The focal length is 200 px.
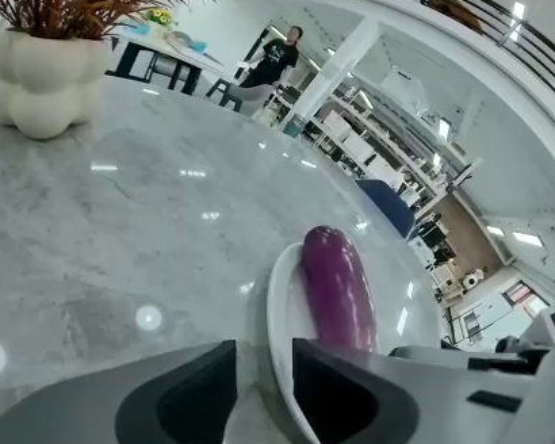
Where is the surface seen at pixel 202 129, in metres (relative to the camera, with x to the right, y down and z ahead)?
(-0.114, -0.146, 0.295)

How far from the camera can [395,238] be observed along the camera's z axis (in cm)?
65.1

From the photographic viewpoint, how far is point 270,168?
34.4cm

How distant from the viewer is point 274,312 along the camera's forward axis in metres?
0.133

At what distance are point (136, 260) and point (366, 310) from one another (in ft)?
0.571

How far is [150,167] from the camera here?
6.76 inches

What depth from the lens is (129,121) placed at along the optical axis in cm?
19.8

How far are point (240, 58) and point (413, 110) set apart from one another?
489.1 cm

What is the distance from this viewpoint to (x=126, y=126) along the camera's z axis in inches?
7.42

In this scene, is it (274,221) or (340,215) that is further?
(340,215)

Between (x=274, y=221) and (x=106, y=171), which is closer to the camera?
(x=106, y=171)

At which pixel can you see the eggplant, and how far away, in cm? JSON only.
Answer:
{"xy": [339, 291], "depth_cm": 15.6}

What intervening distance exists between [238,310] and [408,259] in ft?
2.092

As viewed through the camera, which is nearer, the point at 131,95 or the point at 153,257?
the point at 153,257

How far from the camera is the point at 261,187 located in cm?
27.7

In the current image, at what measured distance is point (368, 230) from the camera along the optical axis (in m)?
0.473

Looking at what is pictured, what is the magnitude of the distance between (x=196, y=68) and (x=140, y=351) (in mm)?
1296

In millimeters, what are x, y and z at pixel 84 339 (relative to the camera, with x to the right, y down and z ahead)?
(-91, 54, 64)

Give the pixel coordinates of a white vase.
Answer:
(43, 85)
